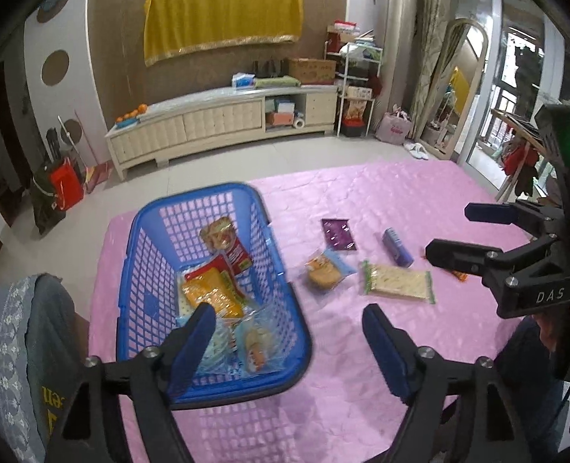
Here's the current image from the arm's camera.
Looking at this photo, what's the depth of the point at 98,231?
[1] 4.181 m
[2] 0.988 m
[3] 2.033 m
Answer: 2
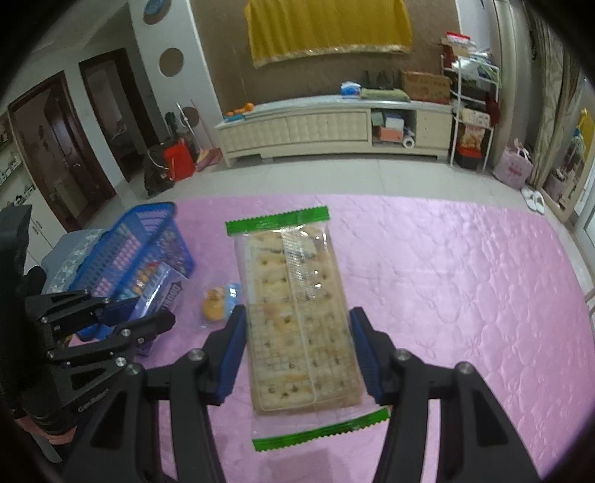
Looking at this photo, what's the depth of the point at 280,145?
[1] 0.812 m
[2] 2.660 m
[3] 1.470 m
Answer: 3
